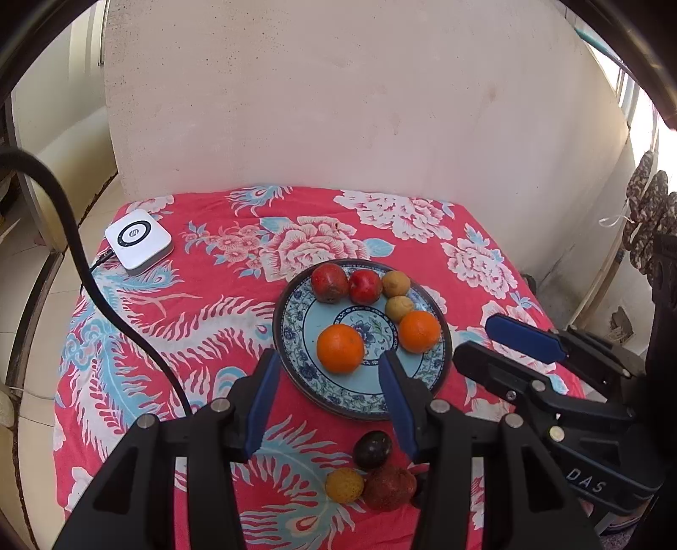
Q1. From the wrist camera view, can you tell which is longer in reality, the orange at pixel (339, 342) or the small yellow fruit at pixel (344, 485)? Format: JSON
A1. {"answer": "orange"}

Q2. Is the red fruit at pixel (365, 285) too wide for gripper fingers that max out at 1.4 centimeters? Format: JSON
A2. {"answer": true}

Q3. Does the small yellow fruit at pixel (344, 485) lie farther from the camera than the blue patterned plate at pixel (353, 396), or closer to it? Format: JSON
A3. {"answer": "closer"}

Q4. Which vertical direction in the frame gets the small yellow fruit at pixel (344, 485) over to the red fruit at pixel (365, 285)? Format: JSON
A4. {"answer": "up"}

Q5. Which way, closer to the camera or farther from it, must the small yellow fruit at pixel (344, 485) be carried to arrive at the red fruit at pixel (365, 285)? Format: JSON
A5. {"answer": "farther"}

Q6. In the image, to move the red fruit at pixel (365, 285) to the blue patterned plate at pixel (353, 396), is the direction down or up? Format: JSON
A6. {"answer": "down"}

